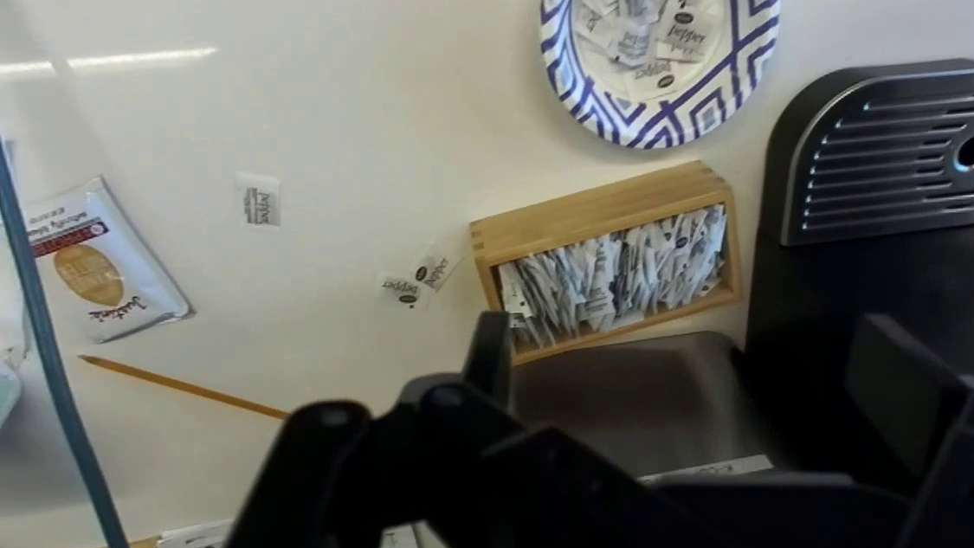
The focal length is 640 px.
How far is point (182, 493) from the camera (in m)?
0.530
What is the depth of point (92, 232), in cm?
40.5
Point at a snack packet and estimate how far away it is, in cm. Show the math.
Pixel: (106, 279)
Edges: (47, 200), (136, 330)
Span in the image = sqrt((136 - 47)**2 + (330 - 200)**2) = 158 px
Actual span ~ 10.0 cm
Distance = focal length * actual span / span in the image = 640 * 10.0 / 158 = 40.5 cm
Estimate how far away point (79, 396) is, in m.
0.469
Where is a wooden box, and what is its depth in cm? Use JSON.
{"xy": [613, 207], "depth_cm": 42.9}
